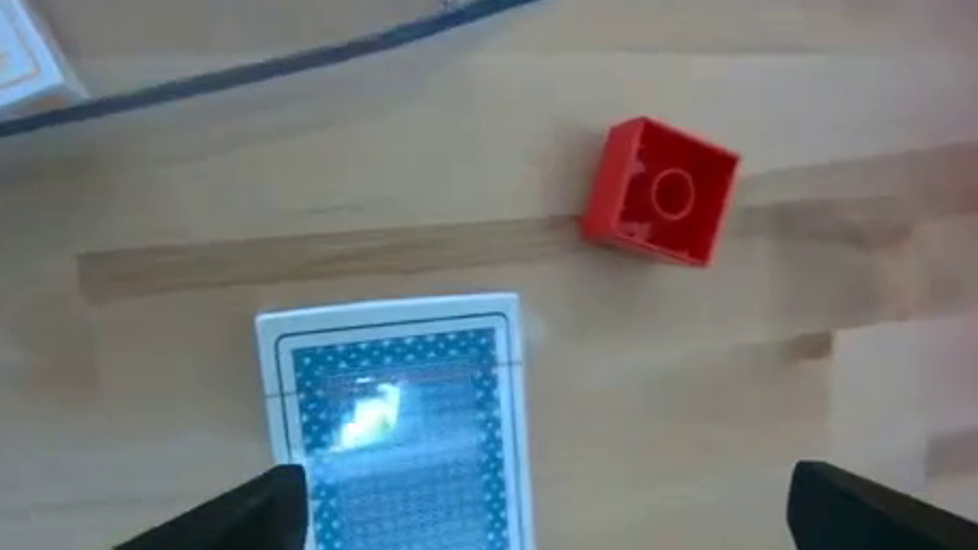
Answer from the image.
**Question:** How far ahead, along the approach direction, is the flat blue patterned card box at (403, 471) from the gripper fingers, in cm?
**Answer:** ~6.3 cm.

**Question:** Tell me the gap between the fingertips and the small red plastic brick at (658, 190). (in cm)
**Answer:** ~11.2 cm.

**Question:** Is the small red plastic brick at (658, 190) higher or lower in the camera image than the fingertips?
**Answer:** Higher.

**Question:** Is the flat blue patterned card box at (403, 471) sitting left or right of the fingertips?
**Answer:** Left.

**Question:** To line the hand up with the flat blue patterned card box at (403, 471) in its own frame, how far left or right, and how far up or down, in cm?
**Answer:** Left: 3.3 cm, then down: 3.0 cm.

